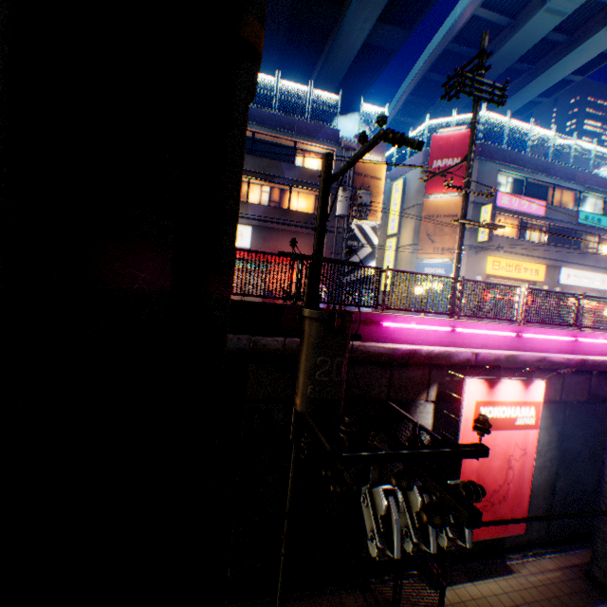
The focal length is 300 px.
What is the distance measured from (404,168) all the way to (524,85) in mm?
16747

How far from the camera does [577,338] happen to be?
9.65 meters

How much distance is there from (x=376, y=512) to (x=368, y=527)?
19cm

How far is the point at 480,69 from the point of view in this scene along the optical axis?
9516 mm

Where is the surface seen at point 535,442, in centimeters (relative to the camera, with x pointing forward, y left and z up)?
(844, -645, -386)

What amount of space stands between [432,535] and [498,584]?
9.60 meters

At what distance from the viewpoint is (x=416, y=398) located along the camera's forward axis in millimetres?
8062

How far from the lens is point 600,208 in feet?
80.5

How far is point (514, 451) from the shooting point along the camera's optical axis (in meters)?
8.23

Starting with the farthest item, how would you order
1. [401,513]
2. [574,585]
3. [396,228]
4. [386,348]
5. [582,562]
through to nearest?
[396,228] → [582,562] → [574,585] → [386,348] → [401,513]

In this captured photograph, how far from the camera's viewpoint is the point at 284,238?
2081 cm

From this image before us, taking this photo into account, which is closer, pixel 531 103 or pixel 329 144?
pixel 329 144

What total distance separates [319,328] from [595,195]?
31551 millimetres

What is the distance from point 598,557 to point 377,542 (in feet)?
37.9

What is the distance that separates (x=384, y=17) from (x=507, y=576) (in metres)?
37.4

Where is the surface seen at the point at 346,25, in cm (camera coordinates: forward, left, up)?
(2581, -367, 2367)

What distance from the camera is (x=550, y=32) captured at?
80.8ft

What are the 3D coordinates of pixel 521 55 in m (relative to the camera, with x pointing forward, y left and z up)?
(25.62, -18.38, 20.94)

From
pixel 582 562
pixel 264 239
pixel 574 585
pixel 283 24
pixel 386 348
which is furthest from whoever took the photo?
pixel 283 24

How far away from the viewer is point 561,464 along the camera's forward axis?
970 cm

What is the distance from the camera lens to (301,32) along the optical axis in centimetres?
2894

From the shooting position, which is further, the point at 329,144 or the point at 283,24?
the point at 283,24

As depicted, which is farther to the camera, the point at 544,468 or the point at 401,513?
the point at 544,468
